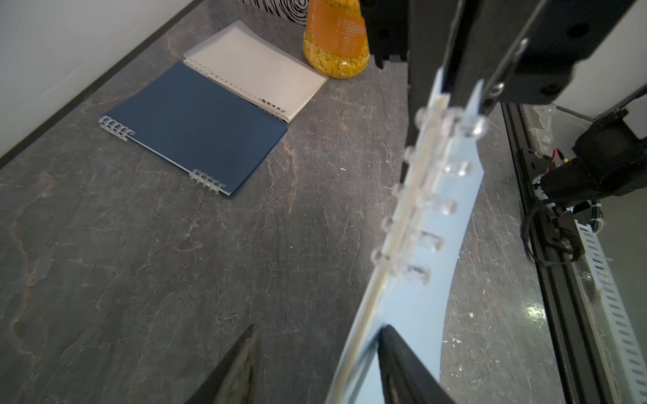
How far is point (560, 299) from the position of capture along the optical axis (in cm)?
32.2

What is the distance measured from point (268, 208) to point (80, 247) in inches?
7.82

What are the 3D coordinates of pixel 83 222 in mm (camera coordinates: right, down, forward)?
(-264, 19, 251)

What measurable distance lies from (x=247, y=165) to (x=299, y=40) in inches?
12.96

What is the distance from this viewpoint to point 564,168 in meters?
0.368

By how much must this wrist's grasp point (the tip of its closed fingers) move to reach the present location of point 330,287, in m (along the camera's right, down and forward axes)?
(0.011, 0.043, 0.176)

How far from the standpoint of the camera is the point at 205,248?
263mm

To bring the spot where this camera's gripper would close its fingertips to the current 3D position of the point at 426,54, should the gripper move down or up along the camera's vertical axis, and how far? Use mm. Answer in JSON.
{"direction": "up", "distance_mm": 104}

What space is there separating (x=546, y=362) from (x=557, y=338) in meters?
0.038

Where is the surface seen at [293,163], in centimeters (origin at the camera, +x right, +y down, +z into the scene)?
(-4.2, -5.7, 34.1)

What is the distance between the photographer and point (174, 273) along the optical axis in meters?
0.246

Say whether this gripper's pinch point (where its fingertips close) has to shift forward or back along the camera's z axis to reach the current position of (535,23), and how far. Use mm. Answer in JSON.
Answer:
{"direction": "back", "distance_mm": 22}

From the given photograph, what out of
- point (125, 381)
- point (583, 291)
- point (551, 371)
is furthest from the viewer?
point (583, 291)

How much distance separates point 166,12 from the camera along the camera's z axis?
0.451 m

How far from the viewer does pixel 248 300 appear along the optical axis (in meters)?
0.247

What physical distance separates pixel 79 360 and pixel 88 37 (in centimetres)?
41.3

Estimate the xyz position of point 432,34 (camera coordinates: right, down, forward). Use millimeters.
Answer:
(42, -59, 84)

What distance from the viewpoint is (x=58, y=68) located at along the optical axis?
31.6cm

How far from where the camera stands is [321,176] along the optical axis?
34.0cm

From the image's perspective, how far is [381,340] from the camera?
90 millimetres

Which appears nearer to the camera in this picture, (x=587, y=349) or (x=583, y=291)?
(x=587, y=349)

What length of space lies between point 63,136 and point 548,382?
66.6cm

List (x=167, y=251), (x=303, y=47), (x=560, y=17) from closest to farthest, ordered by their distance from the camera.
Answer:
(x=560, y=17)
(x=167, y=251)
(x=303, y=47)

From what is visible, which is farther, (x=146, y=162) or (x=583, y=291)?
(x=583, y=291)

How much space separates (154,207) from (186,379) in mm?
179

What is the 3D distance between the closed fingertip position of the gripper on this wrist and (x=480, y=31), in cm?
12.1
